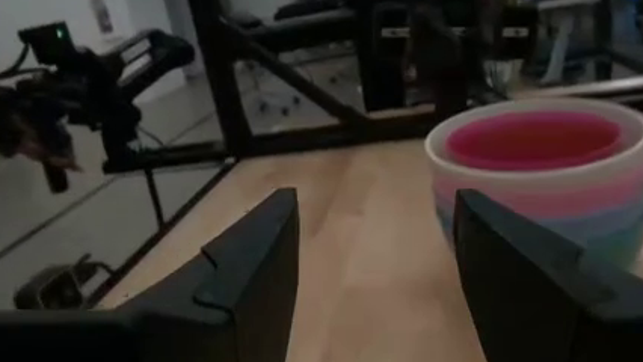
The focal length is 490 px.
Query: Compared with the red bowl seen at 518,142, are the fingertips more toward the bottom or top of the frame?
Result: Bottom
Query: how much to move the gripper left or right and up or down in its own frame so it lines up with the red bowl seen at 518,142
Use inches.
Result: 5.9 in to the right, 4.0 in down
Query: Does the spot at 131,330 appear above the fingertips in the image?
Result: No
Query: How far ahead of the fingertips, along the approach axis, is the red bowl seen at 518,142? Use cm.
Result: Around 27.9 cm
